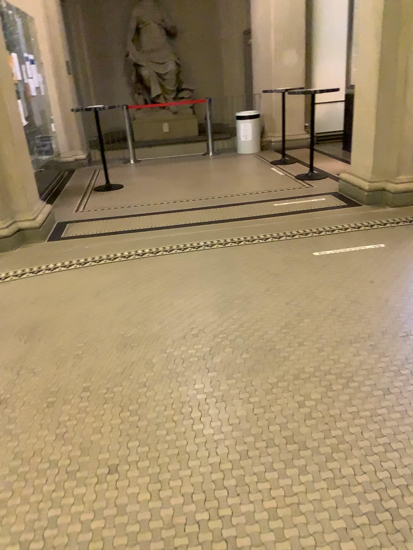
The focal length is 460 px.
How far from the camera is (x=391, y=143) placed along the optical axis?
4.65 meters

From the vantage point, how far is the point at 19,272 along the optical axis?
374 cm

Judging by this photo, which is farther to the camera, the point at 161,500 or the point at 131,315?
the point at 131,315

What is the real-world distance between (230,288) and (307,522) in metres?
1.86

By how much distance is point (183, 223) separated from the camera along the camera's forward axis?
4715mm

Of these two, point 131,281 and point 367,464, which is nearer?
point 367,464

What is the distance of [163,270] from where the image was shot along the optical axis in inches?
142

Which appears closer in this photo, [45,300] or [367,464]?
[367,464]

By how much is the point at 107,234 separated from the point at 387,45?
3.24 m

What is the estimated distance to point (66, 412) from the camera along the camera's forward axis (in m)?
2.08

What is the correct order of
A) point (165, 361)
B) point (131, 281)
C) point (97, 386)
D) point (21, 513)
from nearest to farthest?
point (21, 513) → point (97, 386) → point (165, 361) → point (131, 281)

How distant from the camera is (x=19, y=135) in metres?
4.32

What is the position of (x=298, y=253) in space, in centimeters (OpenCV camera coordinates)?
(77, -13, 374)

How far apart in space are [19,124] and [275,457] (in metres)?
3.93

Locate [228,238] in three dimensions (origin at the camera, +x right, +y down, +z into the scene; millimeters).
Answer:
(205, -279, 4168)

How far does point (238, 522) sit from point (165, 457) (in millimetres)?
399

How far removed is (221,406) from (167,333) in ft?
2.46

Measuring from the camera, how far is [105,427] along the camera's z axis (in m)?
1.98

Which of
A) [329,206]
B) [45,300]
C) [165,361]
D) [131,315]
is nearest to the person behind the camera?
[165,361]

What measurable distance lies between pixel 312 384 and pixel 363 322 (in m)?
0.68

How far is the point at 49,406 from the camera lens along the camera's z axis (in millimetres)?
2135

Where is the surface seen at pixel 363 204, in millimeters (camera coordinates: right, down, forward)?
(1667, -685, 4812)

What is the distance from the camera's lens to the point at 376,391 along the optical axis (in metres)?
2.07
